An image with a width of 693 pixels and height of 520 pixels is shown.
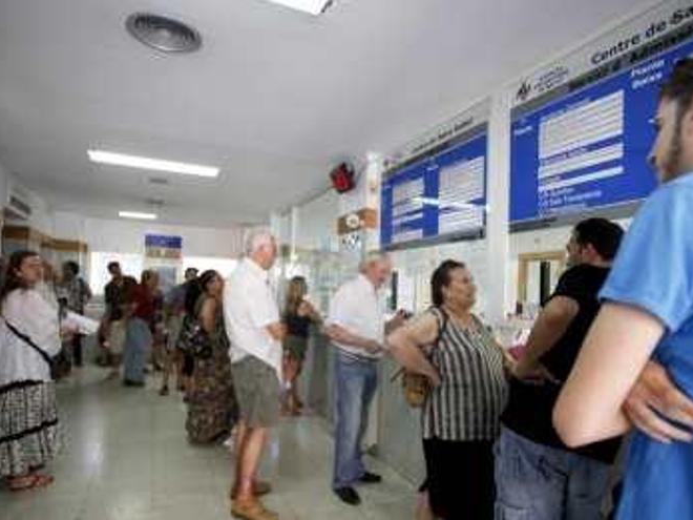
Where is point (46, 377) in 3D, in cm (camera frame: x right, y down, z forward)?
(-179, 70, 309)

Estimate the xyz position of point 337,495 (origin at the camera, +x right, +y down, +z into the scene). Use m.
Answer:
(-0.05, 1.42, 3.07)

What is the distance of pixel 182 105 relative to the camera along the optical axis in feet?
11.3

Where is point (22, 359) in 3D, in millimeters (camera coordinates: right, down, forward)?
(-1866, 575, 2983)

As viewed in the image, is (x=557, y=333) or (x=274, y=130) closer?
(x=557, y=333)

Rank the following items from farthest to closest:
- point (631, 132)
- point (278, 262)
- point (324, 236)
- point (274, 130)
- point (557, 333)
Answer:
point (278, 262)
point (324, 236)
point (274, 130)
point (631, 132)
point (557, 333)

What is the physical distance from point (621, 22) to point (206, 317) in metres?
3.15

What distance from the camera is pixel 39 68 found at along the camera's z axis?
2938 mm

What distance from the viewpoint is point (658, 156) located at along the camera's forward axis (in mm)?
764

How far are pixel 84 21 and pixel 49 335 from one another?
5.83 feet

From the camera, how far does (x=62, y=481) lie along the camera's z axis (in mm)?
3207

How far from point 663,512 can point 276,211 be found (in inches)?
298

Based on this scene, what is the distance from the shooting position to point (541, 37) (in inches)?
92.7

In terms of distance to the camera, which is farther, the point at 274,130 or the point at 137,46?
the point at 274,130

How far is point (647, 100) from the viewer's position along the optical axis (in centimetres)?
203

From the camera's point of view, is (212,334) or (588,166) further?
(212,334)

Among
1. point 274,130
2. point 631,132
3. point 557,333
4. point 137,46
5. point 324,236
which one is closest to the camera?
point 557,333

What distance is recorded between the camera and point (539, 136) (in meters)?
2.60

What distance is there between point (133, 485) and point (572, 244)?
2938 mm

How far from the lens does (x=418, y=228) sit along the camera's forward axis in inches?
146

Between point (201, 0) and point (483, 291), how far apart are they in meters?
2.08

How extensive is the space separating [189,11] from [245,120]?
1434 millimetres

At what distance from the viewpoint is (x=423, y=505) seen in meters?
2.37
